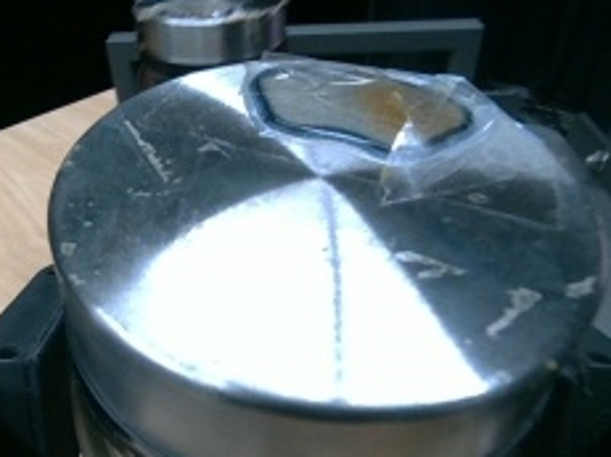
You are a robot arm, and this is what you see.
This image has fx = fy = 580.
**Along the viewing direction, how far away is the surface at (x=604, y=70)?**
Approx. 205.8 cm.

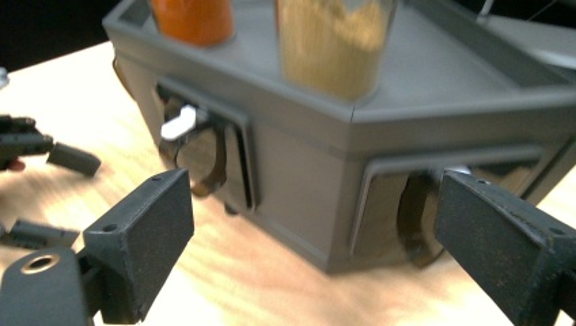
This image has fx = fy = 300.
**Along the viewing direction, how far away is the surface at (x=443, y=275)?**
Approx. 13.8 cm.

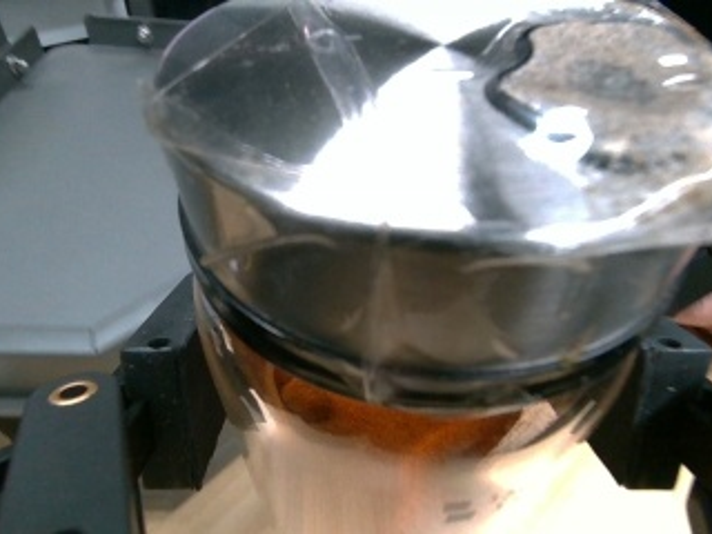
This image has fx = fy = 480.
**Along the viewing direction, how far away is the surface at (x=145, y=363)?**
Approx. 6.8 cm.

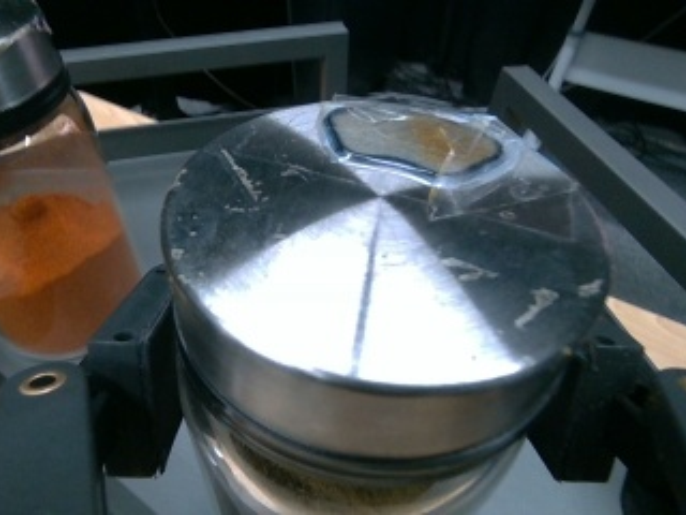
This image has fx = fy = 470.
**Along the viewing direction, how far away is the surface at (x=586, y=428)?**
Approx. 7.5 cm.

